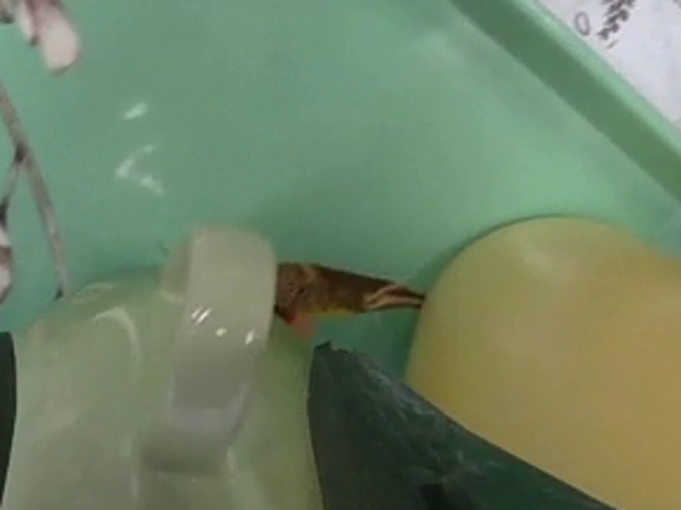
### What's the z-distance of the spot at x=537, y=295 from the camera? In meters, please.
0.204 m

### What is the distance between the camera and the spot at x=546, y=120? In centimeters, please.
22.5 cm

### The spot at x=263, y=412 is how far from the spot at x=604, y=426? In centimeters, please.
6.2 cm

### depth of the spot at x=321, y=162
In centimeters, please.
22.5 cm

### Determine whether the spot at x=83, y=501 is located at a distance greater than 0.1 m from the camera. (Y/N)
Y

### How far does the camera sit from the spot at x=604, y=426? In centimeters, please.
16.3 cm

